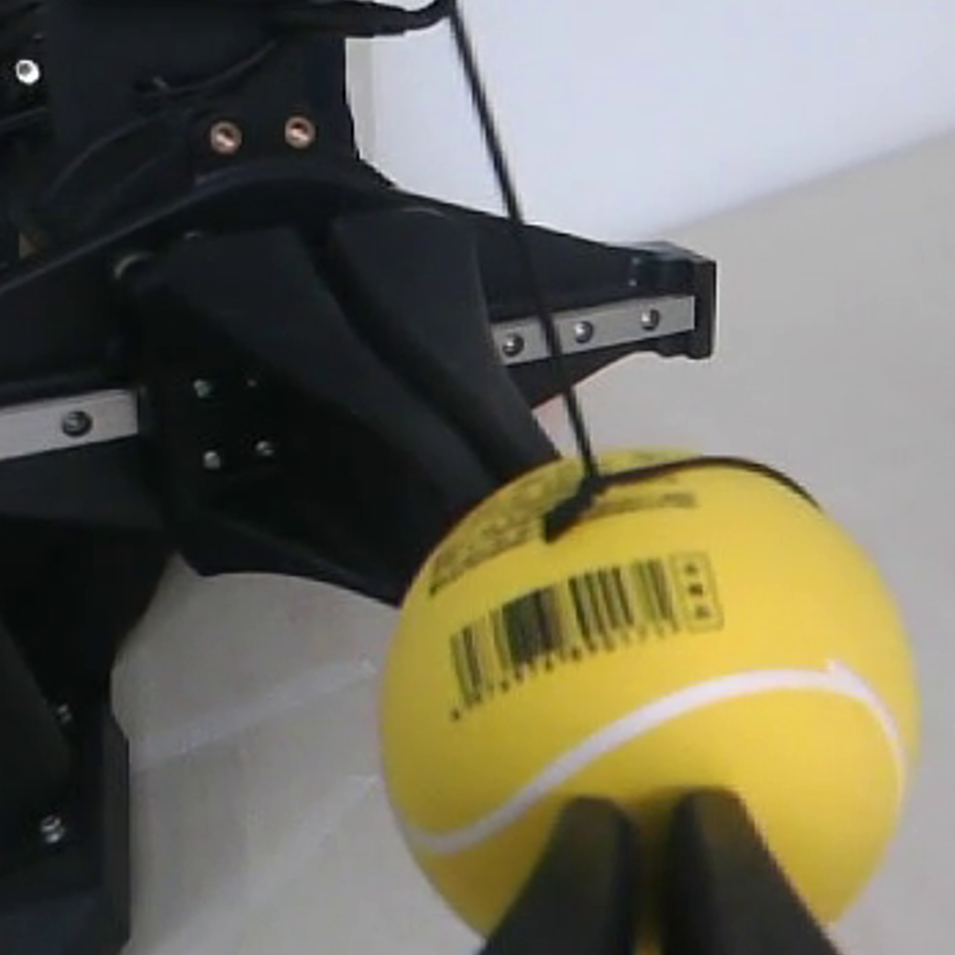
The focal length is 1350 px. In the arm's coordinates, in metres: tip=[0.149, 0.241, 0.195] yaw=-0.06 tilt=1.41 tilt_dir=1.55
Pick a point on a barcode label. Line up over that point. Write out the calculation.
Barcode label: at (577, 599)
Where the gripper would land: (648, 892)
Gap right in the image ≈ -0.002 m
Gap up in the image ≈ 0.013 m
Image right, in the arm's axes = (cos(yaw), sin(yaw)) = (cos(-0.06), sin(-0.06)) = (0.998, -0.060)
Image up, in the arm's axes = (-sin(yaw), cos(yaw)) = (0.060, 0.998)
Move = gap right · image right + gap up · image up = -0.002 · (0.998, -0.060) + 0.013 · (0.060, 0.998) = (-0.001, 0.013) m
Target = tip + move = (0.149, 0.241) + (-0.001, 0.013) = (0.148, 0.254) m
Length of the move = √((-0.001)² + 0.013²) = 0.013 m
Lined up before the move (within 0.02 m)? 0.013 < 0.02, so yes
